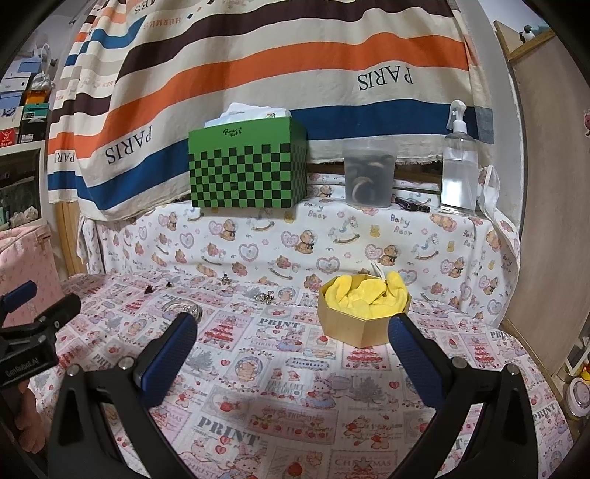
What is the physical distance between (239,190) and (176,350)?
0.282m

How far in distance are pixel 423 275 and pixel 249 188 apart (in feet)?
0.993

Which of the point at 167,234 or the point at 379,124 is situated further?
the point at 167,234

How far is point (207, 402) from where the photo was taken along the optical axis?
16.0 centimetres

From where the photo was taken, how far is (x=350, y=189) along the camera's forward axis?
1.124 ft

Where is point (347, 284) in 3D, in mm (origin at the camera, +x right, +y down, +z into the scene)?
(79, 53, 324)

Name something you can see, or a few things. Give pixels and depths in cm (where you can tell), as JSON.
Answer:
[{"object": "bracelet", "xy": [186, 307]}, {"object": "wooden panel", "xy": [545, 221]}, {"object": "box", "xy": [363, 313]}, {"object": "spray bottle", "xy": [458, 166], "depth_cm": 29.8}, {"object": "clear jar", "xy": [368, 177]}]

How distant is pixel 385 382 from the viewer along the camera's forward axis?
181 mm

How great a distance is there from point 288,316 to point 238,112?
33.9cm

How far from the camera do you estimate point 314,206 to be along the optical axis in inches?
13.20

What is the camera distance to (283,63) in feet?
1.058

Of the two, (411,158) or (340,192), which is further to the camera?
(340,192)

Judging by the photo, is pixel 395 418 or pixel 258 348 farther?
pixel 258 348

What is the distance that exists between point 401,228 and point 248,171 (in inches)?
9.41

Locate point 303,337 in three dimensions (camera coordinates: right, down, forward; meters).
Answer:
(0.012, 0.108, 0.259)

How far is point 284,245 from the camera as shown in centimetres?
35.9

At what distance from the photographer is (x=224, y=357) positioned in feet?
0.723

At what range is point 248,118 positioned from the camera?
1.036ft
